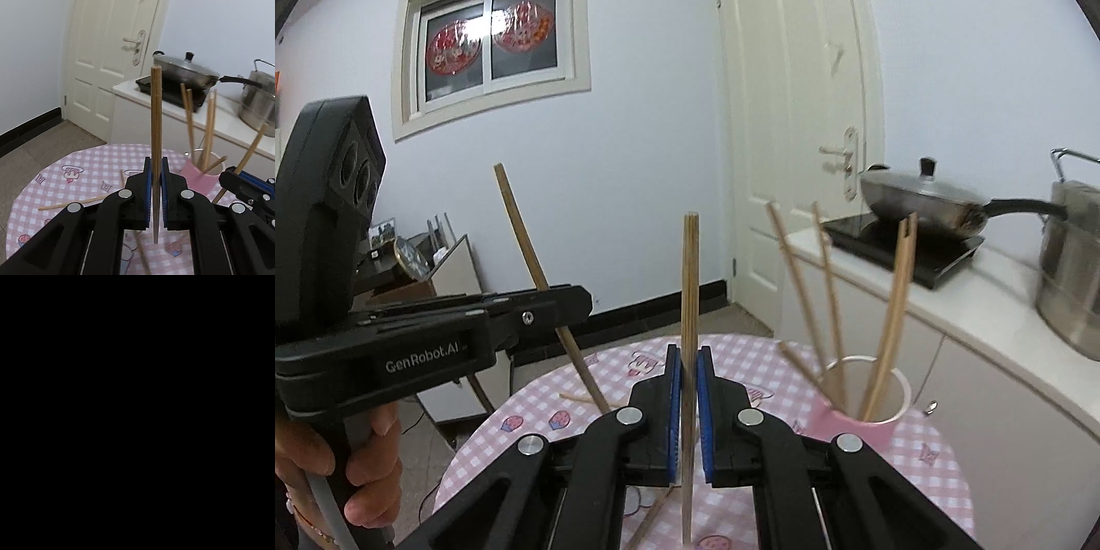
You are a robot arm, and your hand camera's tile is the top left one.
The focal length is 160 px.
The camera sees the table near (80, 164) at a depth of 384 millimeters.
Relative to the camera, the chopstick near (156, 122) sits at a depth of 93 millimeters.
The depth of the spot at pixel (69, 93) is 1535 millimeters.
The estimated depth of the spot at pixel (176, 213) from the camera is 71 millimeters.
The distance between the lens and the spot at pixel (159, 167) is 104 millimeters.
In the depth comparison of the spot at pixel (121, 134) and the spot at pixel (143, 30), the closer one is the spot at pixel (121, 134).
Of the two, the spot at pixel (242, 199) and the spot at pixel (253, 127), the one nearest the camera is the spot at pixel (242, 199).
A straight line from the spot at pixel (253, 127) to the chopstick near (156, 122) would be 675 millimeters long.
